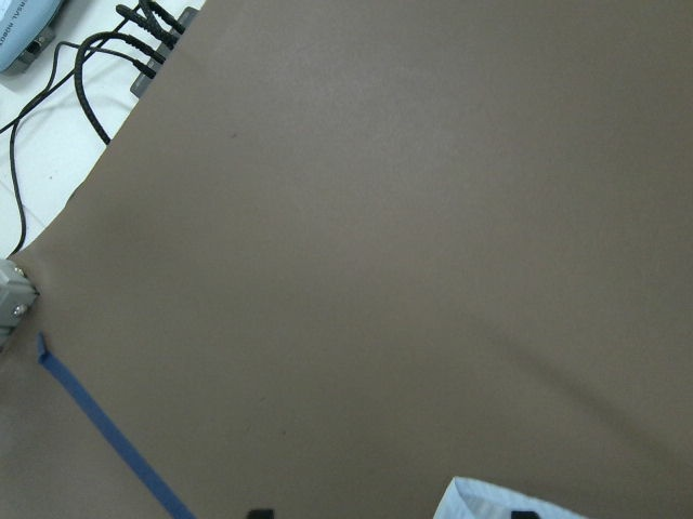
Do you think the point at (355, 249) or the point at (182, 92) is closer to the camera? the point at (355, 249)
Hey, which is nearer the camera, the point at (109, 168) or the point at (391, 30)? the point at (391, 30)
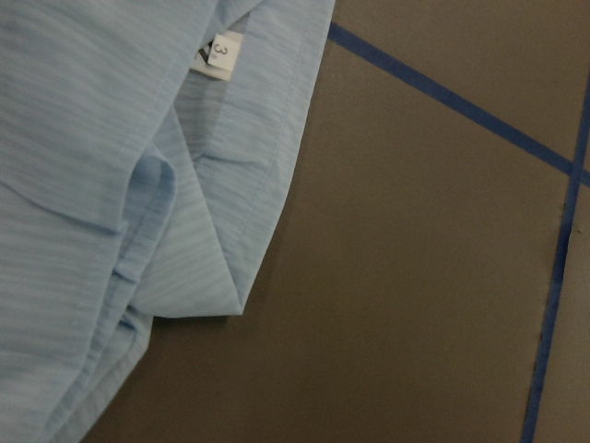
Do you think the point at (189, 259) or the point at (383, 207) is closer to the camera? the point at (189, 259)
Hey, which is nearer the camera, the point at (415, 49) or the point at (197, 409)? the point at (197, 409)
